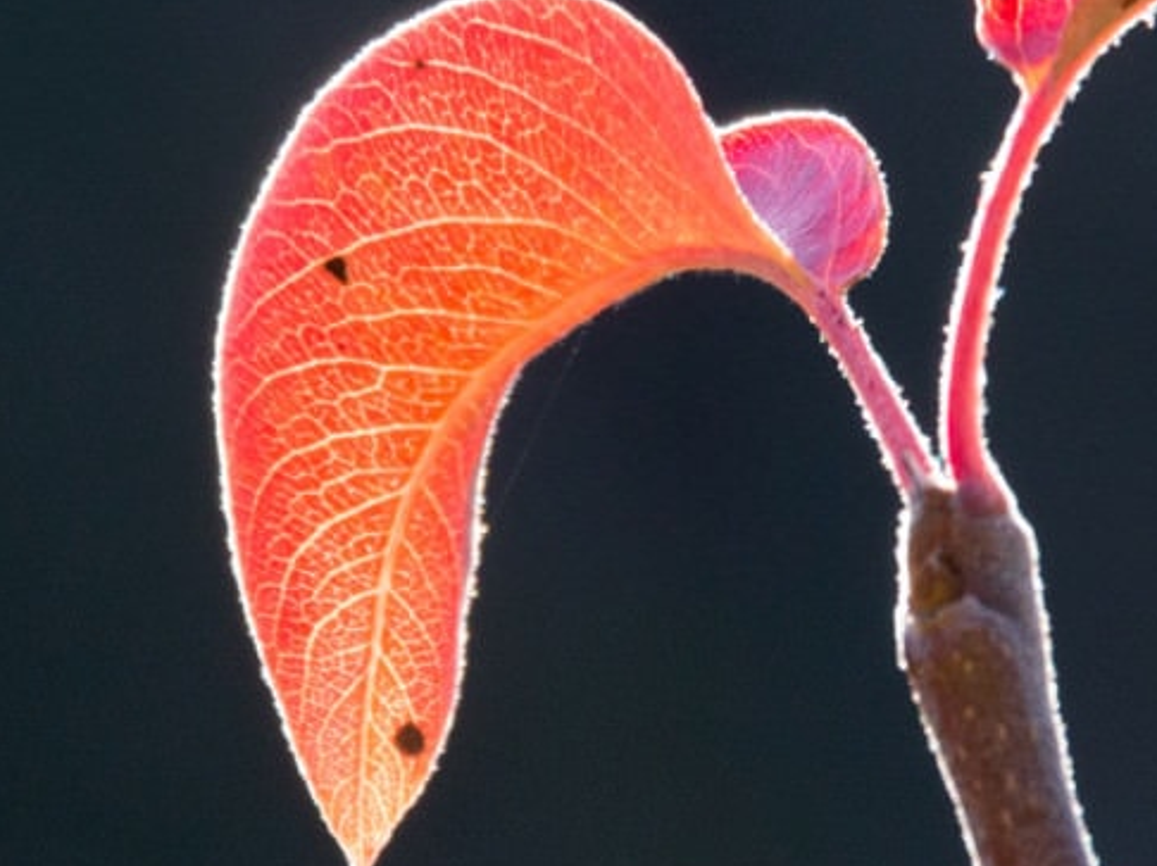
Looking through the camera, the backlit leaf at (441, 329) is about 0.146 m away.
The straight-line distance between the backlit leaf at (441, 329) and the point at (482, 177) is 0.007 m.
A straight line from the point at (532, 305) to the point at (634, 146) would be 0.009 m long.
